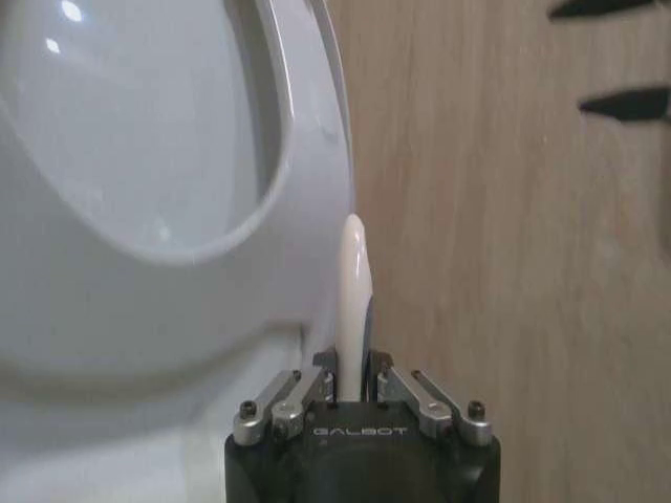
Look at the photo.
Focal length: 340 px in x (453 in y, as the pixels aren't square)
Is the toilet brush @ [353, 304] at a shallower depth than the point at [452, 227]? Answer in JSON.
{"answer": true}
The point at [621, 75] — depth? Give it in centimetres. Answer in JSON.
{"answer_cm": 47.5}
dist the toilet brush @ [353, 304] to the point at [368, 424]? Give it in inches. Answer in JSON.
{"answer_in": 2.8}
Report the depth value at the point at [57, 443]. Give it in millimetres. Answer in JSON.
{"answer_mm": 211}
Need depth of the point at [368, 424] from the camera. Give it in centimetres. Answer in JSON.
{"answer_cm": 12.5}
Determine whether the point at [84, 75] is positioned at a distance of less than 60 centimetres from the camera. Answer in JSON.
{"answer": true}
